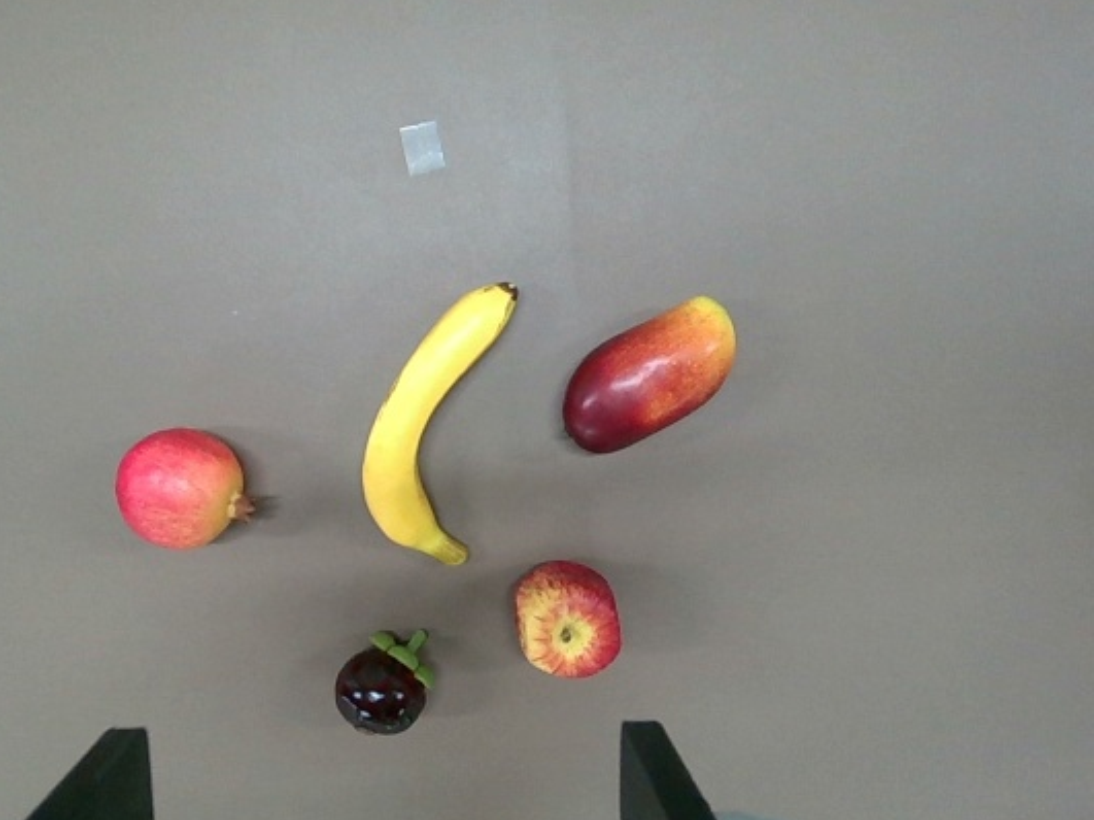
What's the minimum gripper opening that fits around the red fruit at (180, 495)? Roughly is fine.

8 centimetres

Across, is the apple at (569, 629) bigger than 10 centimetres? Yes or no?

no

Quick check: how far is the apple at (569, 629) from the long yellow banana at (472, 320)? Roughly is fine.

20 centimetres

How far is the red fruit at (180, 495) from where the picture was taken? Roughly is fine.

49 centimetres

